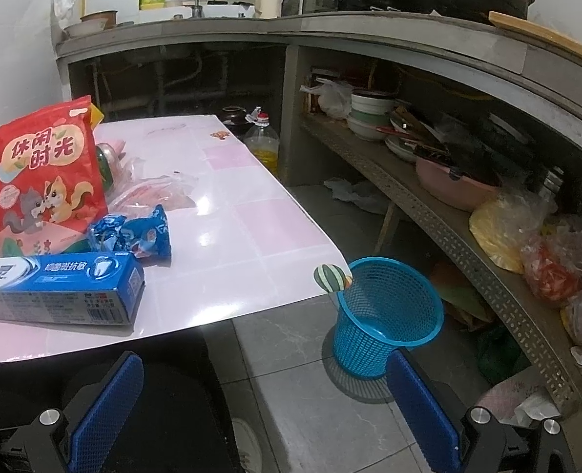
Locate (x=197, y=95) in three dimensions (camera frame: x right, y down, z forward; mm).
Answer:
(-480, -775, 1452)

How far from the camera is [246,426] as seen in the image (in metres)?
0.505

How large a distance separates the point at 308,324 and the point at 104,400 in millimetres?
750

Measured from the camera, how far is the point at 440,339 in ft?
2.553

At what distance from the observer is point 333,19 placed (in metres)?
0.675

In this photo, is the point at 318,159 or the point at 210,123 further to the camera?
the point at 318,159

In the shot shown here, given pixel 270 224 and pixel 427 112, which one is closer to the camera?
pixel 270 224

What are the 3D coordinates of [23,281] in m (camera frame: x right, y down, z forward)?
(-0.202, 0.028, 0.160)

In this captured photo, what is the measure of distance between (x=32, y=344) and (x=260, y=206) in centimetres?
26.8

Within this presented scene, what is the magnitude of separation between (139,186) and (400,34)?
56.6cm

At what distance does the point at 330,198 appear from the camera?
1345mm

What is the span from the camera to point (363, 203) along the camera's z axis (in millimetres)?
1274

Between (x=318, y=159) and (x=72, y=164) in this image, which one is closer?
(x=72, y=164)

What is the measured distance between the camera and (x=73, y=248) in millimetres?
227

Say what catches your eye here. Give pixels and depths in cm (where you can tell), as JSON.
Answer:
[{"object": "shelf", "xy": [486, 280], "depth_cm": 49.4}, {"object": "oil bottle", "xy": [263, 144], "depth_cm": 125.2}, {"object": "red snack bag", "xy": [44, 173], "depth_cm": 22.1}, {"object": "pink table", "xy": [256, 241], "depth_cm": 28.5}, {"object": "crumpled blue wrapper", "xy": [132, 234], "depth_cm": 23.1}, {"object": "blue mesh basket", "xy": [385, 315]}]

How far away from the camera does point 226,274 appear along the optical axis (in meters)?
0.246

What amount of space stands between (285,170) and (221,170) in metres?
0.959

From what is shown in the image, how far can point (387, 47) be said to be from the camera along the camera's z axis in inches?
22.84
